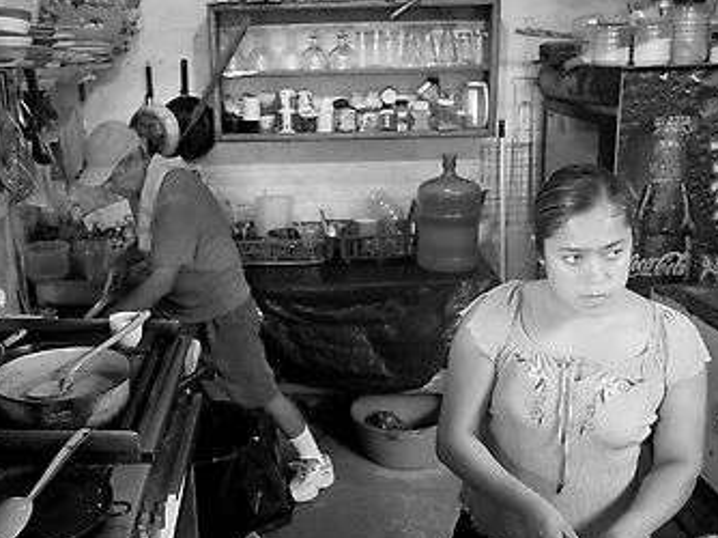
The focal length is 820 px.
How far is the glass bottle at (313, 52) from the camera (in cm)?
355.7
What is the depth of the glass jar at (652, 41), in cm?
270.1
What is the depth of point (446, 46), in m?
3.535
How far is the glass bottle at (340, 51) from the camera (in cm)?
353.3
